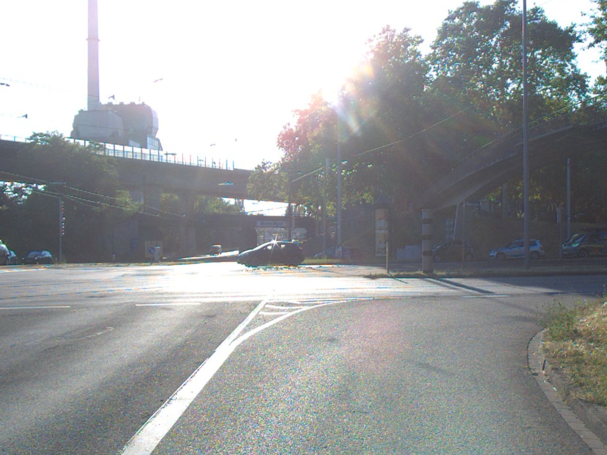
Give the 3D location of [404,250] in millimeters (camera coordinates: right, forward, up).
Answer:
(8991, 73292, -1941)

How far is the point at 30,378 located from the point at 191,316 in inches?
295

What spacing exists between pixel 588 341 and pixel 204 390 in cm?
537

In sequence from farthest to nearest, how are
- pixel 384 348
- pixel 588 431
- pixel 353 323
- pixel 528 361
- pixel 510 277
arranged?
1. pixel 510 277
2. pixel 353 323
3. pixel 384 348
4. pixel 528 361
5. pixel 588 431

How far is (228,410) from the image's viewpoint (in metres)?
7.40

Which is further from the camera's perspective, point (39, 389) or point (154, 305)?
point (154, 305)

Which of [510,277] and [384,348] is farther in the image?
[510,277]

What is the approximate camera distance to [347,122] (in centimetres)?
7813

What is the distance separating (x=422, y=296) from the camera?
21.6 meters

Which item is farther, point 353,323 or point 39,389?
point 353,323

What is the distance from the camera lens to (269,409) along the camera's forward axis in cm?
748

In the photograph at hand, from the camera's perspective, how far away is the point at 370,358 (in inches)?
417

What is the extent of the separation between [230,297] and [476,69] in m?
57.1

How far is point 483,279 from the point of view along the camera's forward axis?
29.6 meters

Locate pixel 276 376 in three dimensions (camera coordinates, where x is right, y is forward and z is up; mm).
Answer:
(-296, 9169, -1583)

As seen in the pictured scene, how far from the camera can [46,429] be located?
6.81 m

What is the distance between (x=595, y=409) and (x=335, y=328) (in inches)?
294

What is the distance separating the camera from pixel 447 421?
23.0 feet

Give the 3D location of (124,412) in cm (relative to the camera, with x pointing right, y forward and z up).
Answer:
(-158, 734, -156)

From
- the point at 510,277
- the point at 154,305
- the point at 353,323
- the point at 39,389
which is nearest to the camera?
the point at 39,389

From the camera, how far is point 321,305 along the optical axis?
1909 centimetres

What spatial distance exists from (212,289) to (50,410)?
17251 mm

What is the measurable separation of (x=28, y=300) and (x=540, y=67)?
2337 inches
